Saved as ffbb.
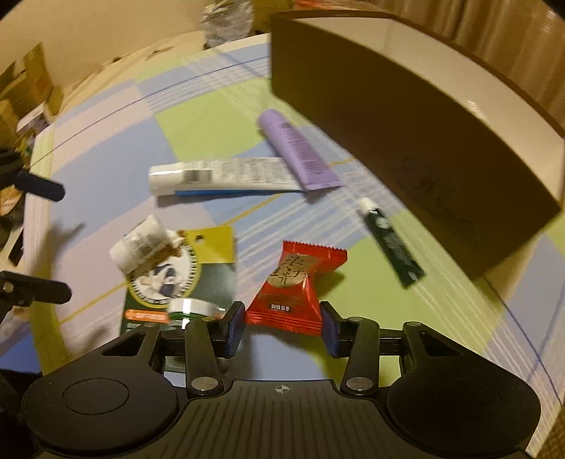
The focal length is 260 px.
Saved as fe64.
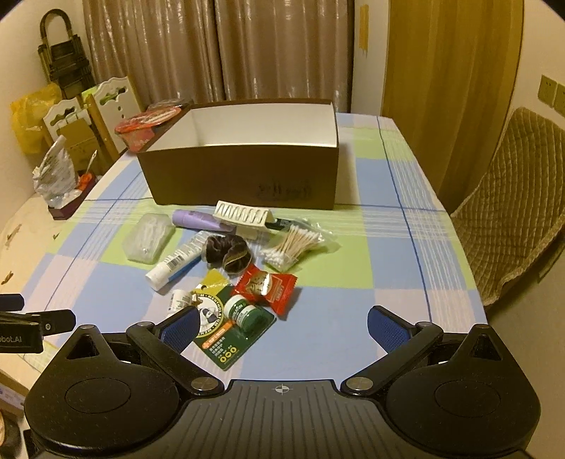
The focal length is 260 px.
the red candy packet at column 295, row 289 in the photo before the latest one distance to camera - 6 in
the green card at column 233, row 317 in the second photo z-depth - 11 in
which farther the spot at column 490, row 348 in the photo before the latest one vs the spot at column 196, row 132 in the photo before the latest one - The spot at column 196, row 132 in the photo before the latest one
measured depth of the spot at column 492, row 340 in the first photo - 7 in
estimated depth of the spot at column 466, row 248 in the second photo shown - 30 in
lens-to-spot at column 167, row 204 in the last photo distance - 18 in
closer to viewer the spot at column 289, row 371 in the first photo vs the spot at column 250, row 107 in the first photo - The spot at column 289, row 371 in the first photo
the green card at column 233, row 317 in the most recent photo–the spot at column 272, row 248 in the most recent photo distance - 5 in
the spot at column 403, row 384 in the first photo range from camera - 2 in
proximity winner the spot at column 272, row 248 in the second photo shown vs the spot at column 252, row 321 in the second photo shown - The spot at column 252, row 321 in the second photo shown
